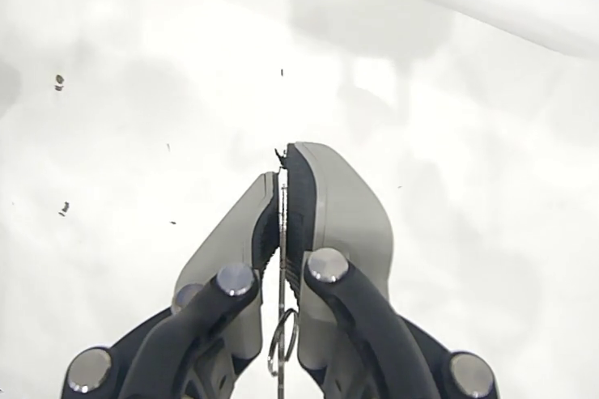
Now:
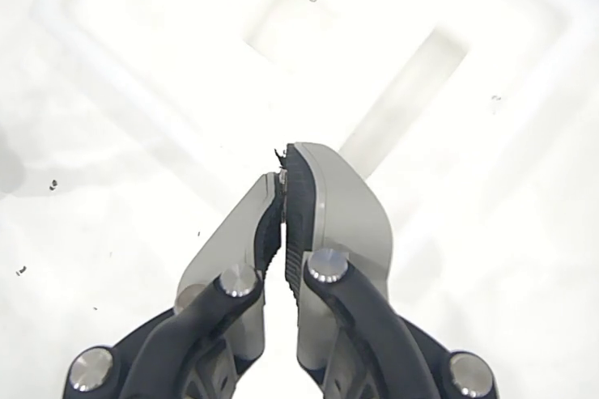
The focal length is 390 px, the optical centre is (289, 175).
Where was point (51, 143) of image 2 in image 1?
[34, 20]
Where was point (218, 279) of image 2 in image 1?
on the gripper
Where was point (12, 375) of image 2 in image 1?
[103, 325]
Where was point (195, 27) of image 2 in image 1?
out of view
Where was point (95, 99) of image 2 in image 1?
out of view
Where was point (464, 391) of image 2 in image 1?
on the gripper
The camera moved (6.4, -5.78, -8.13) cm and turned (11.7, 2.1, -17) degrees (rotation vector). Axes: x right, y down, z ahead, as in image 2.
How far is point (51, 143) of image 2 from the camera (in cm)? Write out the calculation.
In image 1: (34, 20)
Lens distortion: small
With the camera's turn undone = (34, 20) rotated by (-11.7, -2.1, 17) degrees = (76, 38)
Parallax in y = 38 − 143 = -105 px
Pixels from centre = 38 − 175 = -137 px
Depth = (focal length × move down − pixels from centre × move ahead) / parallax = (390 × (-5.78) − (-137) × (-8.13)) / (-105) = (-2254.2 − 1113.81) / (-105) = -3368.01 / (-105) = 32.1 cm
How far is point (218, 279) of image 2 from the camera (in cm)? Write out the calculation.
In image 1: it moves with the camera, so can't triangulate
Estimated depth ≈ 8.5 cm
